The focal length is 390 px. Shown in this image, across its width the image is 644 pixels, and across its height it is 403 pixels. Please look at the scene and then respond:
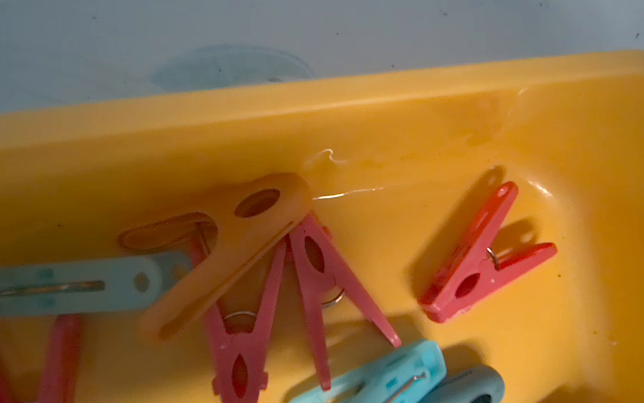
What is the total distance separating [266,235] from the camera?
0.372 feet

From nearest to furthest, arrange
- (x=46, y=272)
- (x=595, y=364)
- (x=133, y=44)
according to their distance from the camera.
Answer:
(x=46, y=272) → (x=133, y=44) → (x=595, y=364)

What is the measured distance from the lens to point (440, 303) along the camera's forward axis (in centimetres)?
13.2

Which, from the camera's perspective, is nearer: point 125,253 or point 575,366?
point 125,253

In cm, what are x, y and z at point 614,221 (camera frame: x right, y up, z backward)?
(11.2, -0.7, -14.0)

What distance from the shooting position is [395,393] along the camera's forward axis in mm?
125

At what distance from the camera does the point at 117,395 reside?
123mm

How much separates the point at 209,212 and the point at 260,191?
0.02m

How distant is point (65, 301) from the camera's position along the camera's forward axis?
11.2cm

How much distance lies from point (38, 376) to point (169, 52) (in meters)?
0.10

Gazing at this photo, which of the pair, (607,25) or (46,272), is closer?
(46,272)

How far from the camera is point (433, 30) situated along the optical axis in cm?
15.1

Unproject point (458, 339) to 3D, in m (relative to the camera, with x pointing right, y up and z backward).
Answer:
(0.052, -0.049, -0.143)

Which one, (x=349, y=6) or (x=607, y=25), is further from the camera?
(x=607, y=25)

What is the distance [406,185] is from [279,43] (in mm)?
66

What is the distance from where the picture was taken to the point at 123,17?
132 millimetres

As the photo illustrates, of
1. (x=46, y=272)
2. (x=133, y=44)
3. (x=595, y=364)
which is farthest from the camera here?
(x=595, y=364)

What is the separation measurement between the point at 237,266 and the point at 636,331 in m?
0.15

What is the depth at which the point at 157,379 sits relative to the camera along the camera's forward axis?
12.6 centimetres

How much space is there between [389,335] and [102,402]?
0.302 ft

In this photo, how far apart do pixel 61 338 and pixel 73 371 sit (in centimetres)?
1.2

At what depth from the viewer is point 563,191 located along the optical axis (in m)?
0.15

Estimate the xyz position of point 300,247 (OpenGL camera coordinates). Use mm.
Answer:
(-7, -14, -126)
